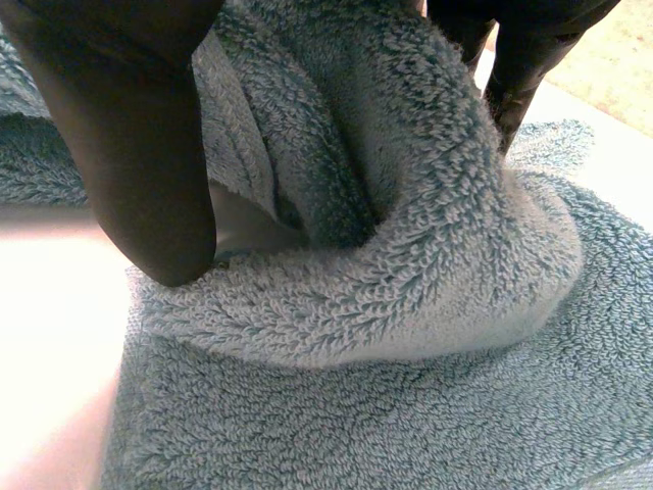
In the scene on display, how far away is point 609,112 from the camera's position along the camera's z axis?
1.722 feet

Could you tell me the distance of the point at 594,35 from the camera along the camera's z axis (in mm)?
500

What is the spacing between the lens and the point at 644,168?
0.43 metres

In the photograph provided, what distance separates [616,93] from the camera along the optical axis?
1.682 feet

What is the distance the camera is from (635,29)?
1.568 feet

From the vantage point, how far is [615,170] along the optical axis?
0.41 m
